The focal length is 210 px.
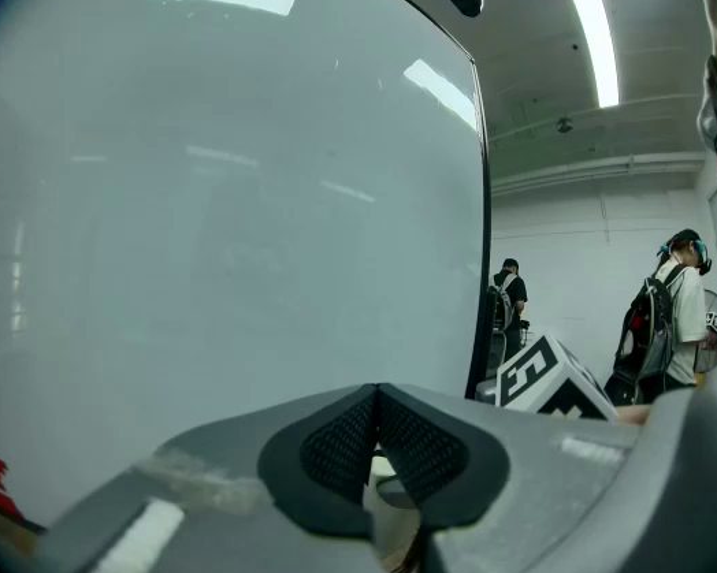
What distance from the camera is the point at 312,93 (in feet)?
0.474

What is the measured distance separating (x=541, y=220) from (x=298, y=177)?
9.952 feet

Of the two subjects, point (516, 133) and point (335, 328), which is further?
point (516, 133)

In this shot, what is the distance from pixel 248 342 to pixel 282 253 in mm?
69

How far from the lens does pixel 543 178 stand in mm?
1832

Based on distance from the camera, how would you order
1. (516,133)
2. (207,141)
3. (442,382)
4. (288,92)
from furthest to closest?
1. (516,133)
2. (442,382)
3. (288,92)
4. (207,141)

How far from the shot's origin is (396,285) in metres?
0.209

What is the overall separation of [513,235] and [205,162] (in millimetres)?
3079

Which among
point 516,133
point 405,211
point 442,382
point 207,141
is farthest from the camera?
point 516,133

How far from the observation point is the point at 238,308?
0.439 ft

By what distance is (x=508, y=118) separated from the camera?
1.657 metres

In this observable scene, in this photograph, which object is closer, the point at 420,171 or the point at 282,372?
the point at 282,372

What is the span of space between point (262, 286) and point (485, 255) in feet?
1.056

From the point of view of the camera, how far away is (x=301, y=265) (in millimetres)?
156

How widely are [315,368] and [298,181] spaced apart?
153 millimetres

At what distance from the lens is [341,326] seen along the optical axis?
0.582 feet

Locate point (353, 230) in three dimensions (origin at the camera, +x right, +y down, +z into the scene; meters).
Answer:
(-0.004, -0.050, 0.179)

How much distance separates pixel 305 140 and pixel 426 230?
0.525 ft

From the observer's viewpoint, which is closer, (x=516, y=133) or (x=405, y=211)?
(x=405, y=211)

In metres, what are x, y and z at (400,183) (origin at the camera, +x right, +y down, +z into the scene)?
(0.045, -0.111, 0.205)

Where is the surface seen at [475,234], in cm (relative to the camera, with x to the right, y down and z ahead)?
(18.4, -8.1, 29.1)

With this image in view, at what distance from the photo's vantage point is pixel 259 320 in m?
0.142

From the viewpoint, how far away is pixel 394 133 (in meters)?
0.198
